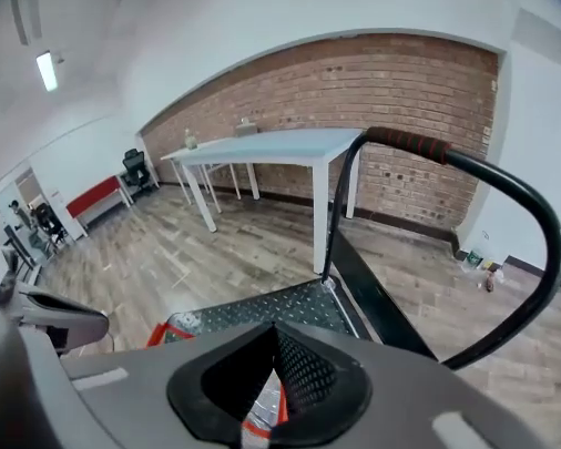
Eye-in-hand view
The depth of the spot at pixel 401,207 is 1188 mm.
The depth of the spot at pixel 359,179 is 1283 mm.
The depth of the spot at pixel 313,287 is 746 mm.
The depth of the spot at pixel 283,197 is 1828 mm.
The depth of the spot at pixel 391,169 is 1098 mm.
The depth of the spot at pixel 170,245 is 1472 mm.
